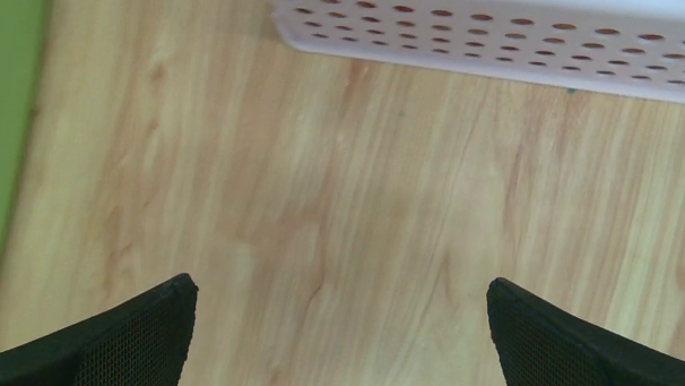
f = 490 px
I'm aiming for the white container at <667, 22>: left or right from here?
Right.

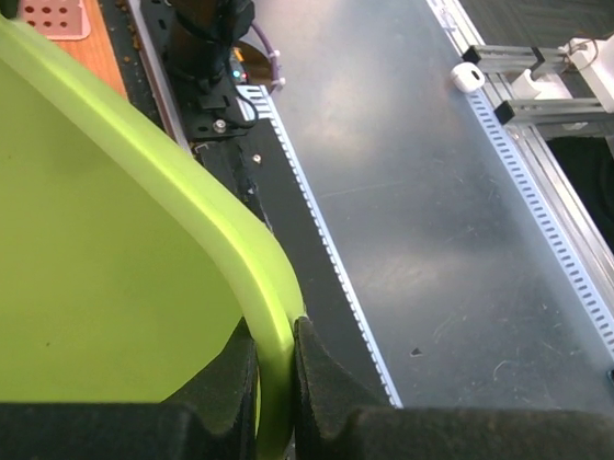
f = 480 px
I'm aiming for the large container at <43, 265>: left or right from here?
Left.

